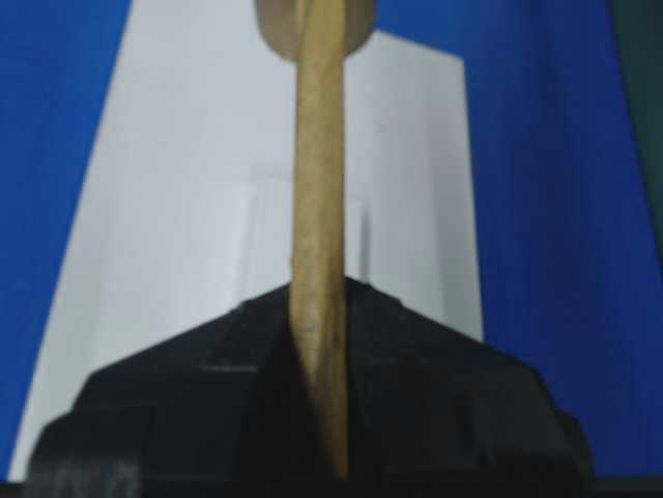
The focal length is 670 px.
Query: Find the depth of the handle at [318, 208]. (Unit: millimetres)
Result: 124 millimetres
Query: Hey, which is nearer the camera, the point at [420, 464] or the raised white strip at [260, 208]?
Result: the point at [420, 464]
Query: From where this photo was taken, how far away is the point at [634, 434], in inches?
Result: 14 inches
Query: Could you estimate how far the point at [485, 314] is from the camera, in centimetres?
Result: 38 centimetres
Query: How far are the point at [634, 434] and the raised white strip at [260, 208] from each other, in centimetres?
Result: 24 centimetres
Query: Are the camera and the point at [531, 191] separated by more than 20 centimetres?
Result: yes
